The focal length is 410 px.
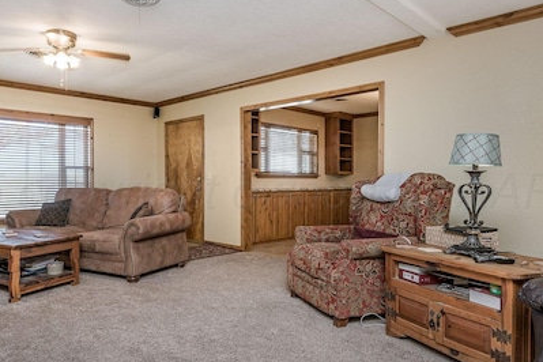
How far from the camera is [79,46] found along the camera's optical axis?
3.98 meters

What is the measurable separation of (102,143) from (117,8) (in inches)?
145

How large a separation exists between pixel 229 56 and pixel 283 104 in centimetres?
119

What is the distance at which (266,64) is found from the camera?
5.06 m

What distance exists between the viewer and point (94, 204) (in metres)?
5.06

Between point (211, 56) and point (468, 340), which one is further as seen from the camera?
point (211, 56)

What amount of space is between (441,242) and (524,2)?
2.08 meters

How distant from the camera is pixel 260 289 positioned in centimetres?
392

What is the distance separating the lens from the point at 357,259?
10.0 ft

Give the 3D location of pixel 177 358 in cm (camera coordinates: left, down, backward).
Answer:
(56, 105, -233)

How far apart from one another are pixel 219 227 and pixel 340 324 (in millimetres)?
3611

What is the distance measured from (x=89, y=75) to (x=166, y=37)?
73.0 inches

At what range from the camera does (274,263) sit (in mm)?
5158

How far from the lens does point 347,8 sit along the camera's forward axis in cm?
353

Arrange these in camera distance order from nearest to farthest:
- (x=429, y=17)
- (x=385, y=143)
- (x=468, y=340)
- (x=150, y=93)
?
(x=468, y=340), (x=429, y=17), (x=385, y=143), (x=150, y=93)

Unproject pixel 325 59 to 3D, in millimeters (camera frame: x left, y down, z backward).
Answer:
(-594, -1403, -4945)

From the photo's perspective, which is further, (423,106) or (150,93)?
(150,93)

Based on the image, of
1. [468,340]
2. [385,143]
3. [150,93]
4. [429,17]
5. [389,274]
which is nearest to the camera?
[468,340]

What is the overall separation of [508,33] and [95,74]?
442 centimetres

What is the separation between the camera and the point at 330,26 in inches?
154

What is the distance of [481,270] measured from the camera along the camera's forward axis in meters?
2.32

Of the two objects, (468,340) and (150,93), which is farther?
(150,93)

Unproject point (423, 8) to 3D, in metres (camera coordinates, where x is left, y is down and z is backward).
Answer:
(-1.21, -1.41, -3.65)
